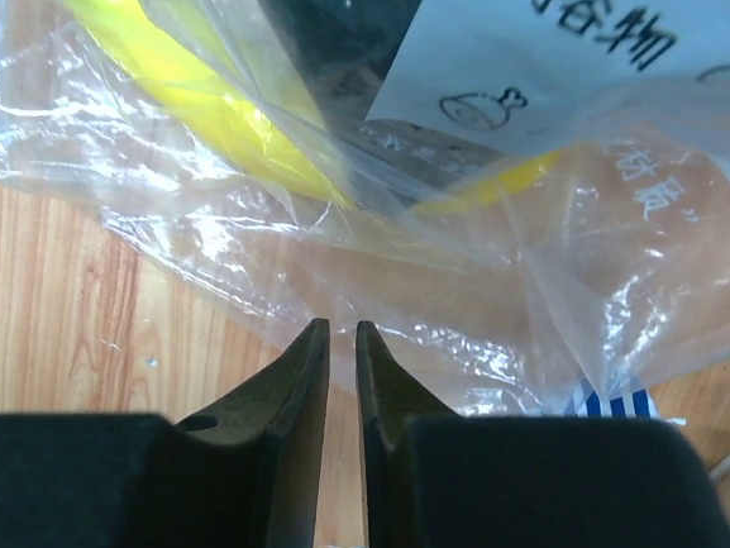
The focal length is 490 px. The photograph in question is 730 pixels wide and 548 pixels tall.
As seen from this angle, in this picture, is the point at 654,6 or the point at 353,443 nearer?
the point at 654,6

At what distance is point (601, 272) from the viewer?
0.194m

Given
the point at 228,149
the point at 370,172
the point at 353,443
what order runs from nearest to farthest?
the point at 370,172
the point at 228,149
the point at 353,443

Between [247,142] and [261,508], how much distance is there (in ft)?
0.391

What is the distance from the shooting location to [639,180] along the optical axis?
18.5 cm

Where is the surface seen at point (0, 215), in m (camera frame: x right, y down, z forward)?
(-0.122, -0.020, 0.163)

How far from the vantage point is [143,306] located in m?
0.177

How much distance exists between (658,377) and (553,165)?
10.7 cm

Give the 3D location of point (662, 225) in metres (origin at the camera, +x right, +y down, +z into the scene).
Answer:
(0.116, -0.019, 0.191)

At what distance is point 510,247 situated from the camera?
0.187 m

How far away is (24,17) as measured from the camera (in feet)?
0.485

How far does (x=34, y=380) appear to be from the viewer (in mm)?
179

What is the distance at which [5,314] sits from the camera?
172 millimetres

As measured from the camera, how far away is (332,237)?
0.178 meters

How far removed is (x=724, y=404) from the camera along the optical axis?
0.720ft

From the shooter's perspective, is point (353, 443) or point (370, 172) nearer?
point (370, 172)

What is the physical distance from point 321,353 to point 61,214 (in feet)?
0.350

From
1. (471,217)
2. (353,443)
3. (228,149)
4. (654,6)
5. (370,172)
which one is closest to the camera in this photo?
(654,6)

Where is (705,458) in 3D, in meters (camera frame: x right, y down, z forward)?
(0.158, 0.085, 0.227)

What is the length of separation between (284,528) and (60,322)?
14.4 centimetres

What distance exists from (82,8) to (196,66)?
3.4cm

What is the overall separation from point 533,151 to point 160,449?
0.293 ft

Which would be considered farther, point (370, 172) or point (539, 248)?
point (539, 248)
